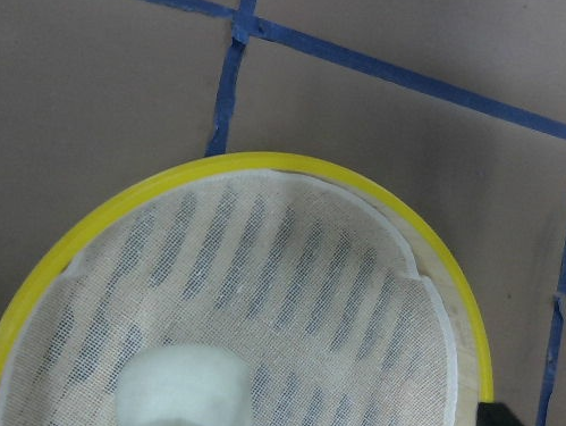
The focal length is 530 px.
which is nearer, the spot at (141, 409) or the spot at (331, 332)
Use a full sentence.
Looking at the spot at (141, 409) and the spot at (331, 332), what sits nearer the lens is the spot at (141, 409).

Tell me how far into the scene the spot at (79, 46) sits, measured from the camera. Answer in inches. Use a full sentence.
The camera sees the spot at (79, 46) at a depth of 9.7 inches.

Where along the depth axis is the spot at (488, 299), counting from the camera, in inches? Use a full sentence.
From the lens, the spot at (488, 299) is about 12.8 inches away.

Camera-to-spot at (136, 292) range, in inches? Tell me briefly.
The spot at (136, 292) is at a depth of 9.1 inches.

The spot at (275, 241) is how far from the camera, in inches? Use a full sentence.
Along the camera's viewing axis, the spot at (275, 241) is 9.9 inches out.

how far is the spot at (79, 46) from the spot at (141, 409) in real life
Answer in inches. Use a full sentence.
In the real scene, the spot at (141, 409) and the spot at (79, 46) are separated by 6.8 inches, point to point.

